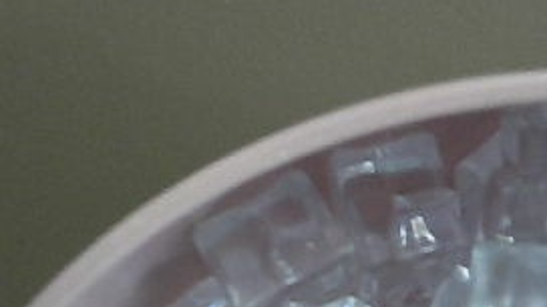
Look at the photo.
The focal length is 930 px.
The z-distance from the camera to the ice chunk at x=278, y=245 is 0.172 meters.
In reality, the ice chunk at x=278, y=245 is 0.024 meters wide.
